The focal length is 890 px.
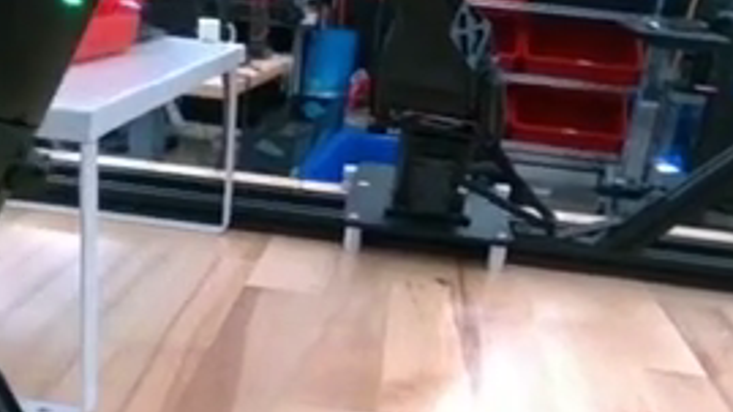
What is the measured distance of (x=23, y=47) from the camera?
0.768ft

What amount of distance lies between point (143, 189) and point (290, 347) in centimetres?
26.6

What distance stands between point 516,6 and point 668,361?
355.3 cm

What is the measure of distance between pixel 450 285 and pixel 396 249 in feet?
0.246

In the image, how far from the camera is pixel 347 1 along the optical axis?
3810 mm

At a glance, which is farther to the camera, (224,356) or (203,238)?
(203,238)

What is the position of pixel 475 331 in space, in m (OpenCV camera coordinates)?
(0.064, 0.076, 0.530)

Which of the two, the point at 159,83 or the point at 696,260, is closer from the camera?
the point at 159,83

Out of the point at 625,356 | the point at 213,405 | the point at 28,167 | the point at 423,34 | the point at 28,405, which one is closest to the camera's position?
the point at 28,167

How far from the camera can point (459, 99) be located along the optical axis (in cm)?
62.6

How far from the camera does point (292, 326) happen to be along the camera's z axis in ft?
1.661

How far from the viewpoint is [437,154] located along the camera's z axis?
2.182 feet

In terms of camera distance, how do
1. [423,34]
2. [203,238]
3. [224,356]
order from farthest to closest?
[203,238]
[423,34]
[224,356]

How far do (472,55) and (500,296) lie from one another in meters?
0.162

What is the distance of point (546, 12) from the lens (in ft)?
12.810

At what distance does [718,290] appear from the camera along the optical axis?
2.178 feet

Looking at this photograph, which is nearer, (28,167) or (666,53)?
(28,167)

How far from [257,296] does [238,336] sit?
67mm

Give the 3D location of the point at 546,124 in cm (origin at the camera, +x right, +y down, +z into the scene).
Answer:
(76.5, -33.9, 395.3)

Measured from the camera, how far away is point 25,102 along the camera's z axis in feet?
0.793

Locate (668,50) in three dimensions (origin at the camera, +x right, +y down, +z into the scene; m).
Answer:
(1.242, -0.627, 3.871)

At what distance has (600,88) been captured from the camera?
3885mm

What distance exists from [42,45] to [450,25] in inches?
15.17
